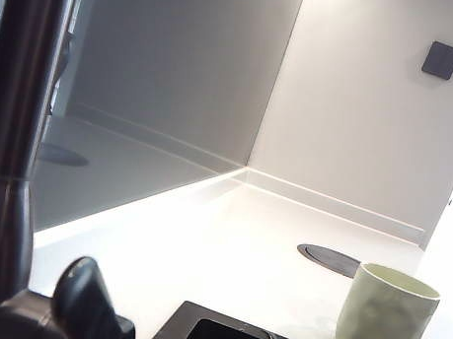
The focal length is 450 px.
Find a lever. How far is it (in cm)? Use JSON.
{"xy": [93, 332], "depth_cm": 15.6}
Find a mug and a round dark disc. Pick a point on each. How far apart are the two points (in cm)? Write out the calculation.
Mug: pixel (385, 315), depth ≈ 45.6 cm
Round dark disc: pixel (328, 259), depth ≈ 83.5 cm
Gap across the image ≈ 3.2 cm
Depth gap = 83.5 − 45.6 = 37.9 cm
Total distance = √(gap across the image² + depth gap²) = √(3.2² + 37.9²) = 38.0 cm
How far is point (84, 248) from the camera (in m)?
0.45
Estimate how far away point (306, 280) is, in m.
0.68
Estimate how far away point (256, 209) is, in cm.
107.2
